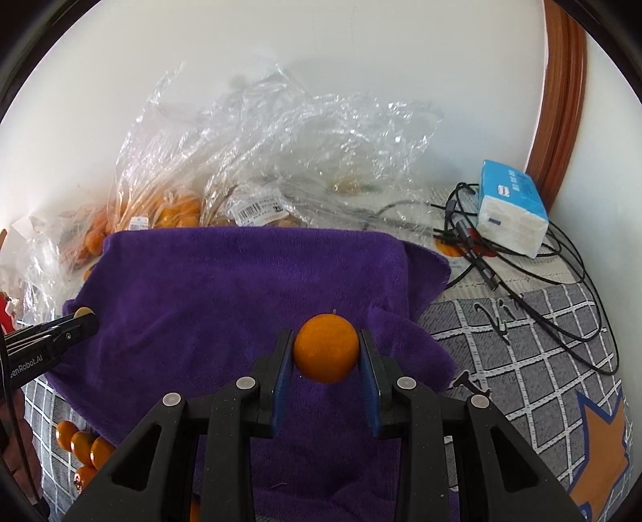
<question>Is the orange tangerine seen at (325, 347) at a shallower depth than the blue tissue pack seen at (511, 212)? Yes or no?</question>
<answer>Yes</answer>
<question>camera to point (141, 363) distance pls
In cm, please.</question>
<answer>15.9</answer>
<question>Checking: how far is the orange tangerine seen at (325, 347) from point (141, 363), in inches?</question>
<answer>6.9</answer>
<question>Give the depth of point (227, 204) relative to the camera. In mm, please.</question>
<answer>235</answer>
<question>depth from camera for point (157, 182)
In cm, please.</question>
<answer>26.3</answer>
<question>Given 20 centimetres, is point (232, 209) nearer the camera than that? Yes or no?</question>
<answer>No</answer>
